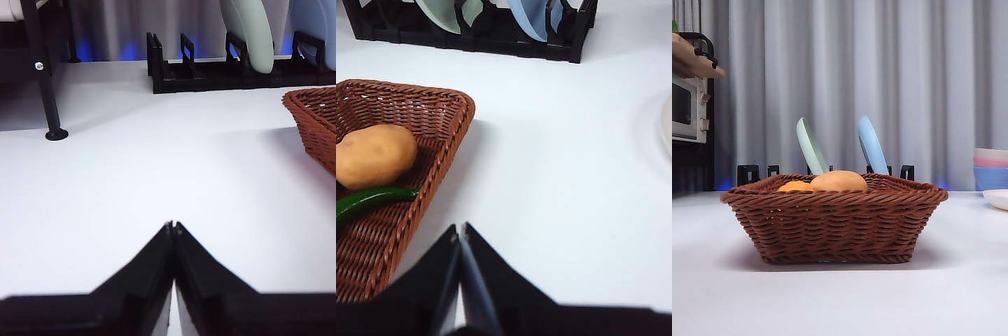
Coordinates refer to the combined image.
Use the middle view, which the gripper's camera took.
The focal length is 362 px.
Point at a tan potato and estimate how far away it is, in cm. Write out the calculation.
Pixel: (371, 156)
Endpoints: (364, 128), (380, 185)
Apparent size = √((380 - 364)² + (185 - 128)²) = 59 px
Physical size ≈ 6.1 cm
Distance from the camera = focal length · physical size / apparent size = 362 · 6.1 / 59 = 37.4 cm
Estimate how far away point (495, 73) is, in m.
0.56
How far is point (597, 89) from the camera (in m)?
0.50
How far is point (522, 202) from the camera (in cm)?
38.5
